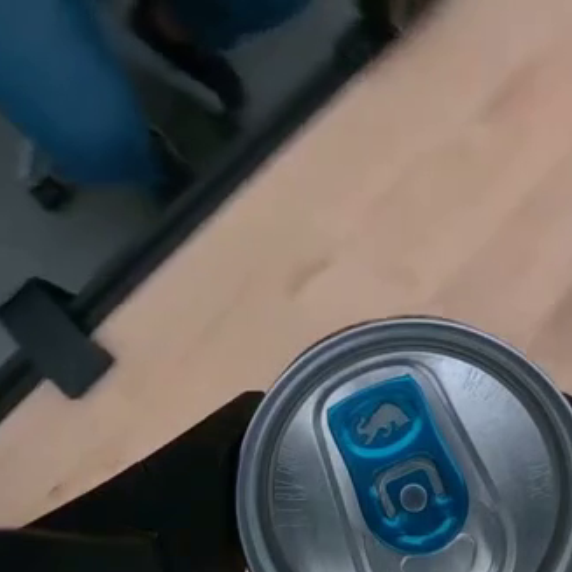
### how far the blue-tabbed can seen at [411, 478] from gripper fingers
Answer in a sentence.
The gap between the jaw tips and the blue-tabbed can seen at [411, 478] is about 32 mm.

